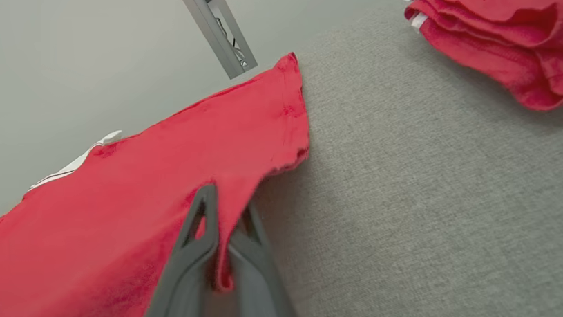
[request] Give me the depth of the surface at (316, 286).
[reply] 17.6 centimeters.
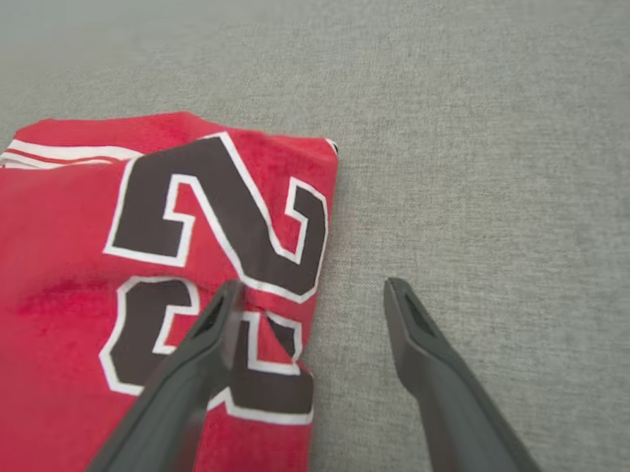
[request] Give me the depth of the surface at (64, 252).
[reply] 11.3 centimeters.
